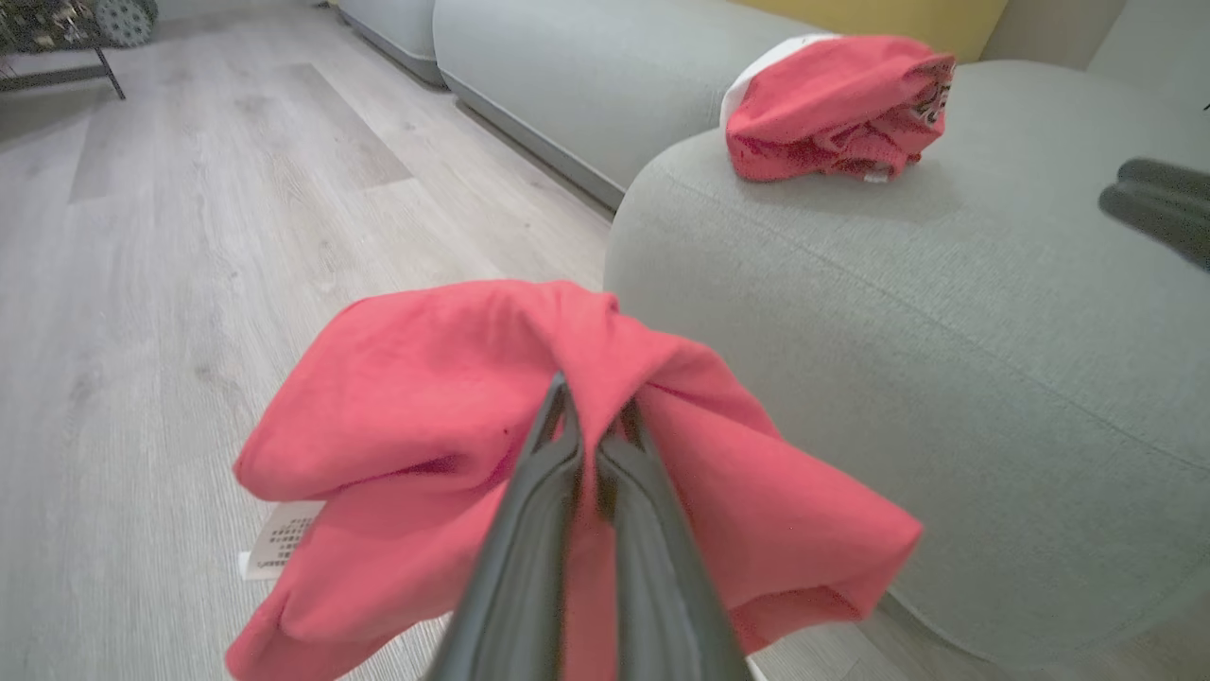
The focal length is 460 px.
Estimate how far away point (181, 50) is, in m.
1.962
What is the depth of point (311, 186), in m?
1.098
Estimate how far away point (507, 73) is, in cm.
112.8
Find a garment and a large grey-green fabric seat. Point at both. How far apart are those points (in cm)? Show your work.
Garment: at (834, 105), depth ≈ 34.8 cm
Large grey-green fabric seat: at (959, 329), depth ≈ 31.7 cm
Difference in the image plane ≈ 18.7 cm
Depth difference = 34.8 − 31.7 = 3.1 cm
Straight-line distance = √(difference in the image plane² + depth difference²) = √(18.7² + 3.1²) = 19.0 cm
